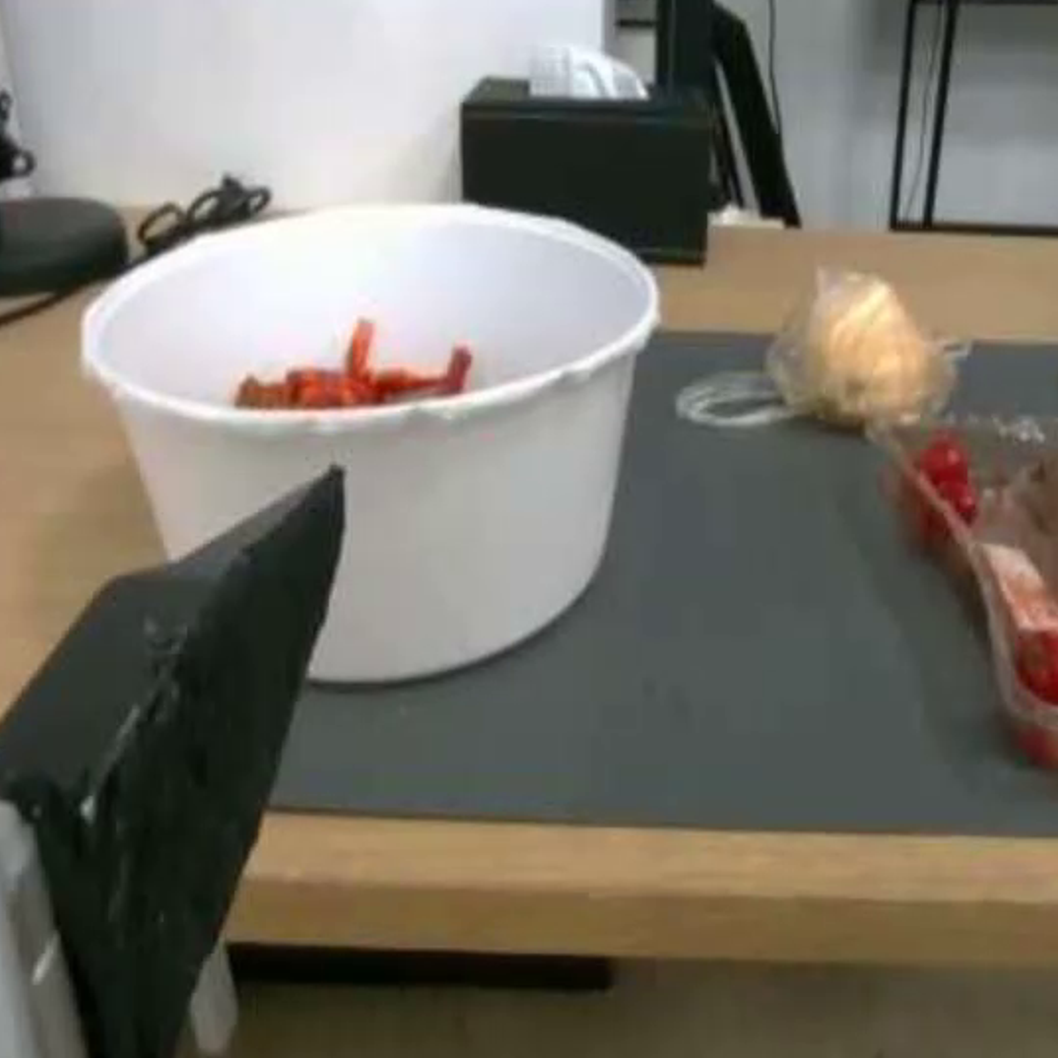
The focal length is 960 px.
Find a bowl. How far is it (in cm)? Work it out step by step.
Pixel: (481, 491)
Endpoints: (129, 443), (621, 443)
Span in pixels = 621 − 129 = 492 px
Real span ≈ 17.9 cm
Depth = focal length × real span ÷ span in pixels = 960 × 17.9 ÷ 492 = 34.9 cm
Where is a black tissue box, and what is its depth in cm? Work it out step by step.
Pixel: (613, 166)
Endpoints: (461, 159), (710, 181)
Span in pixels = √((710 − 461)² + (181 − 159)²) = 250 px
Real span ≈ 19.5 cm
Depth = focal length × real span ÷ span in pixels = 960 × 19.5 ÷ 250 = 74.9 cm
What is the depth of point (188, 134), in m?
0.861
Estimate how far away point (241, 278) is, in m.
0.458
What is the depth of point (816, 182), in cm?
307.7
